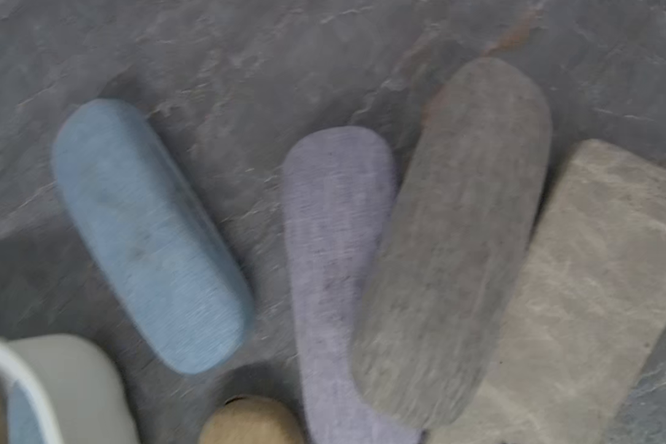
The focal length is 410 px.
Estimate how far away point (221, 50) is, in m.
0.257
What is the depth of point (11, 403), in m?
0.236
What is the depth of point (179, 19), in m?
0.263
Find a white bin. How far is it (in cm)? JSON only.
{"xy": [59, 368], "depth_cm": 21.6}
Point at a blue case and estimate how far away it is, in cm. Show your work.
Location: (145, 227)
Opposite edges: (74, 112), (226, 359)
Size in pixels = √((226 - 74)² + (359 - 112)²) = 290 px
Actual size ≈ 15.6 cm
Distance = focal length · actual size / size in pixels = 410 · 15.6 / 290 = 22.1 cm
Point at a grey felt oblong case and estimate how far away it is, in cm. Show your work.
Location: (464, 212)
Opposite edges: (395, 418), (514, 68)
Size in pixels = √((514 - 395)² + (418 - 68)²) = 370 px
Actual size ≈ 15.5 cm
Distance = focal length · actual size / size in pixels = 410 · 15.5 / 370 = 17.2 cm
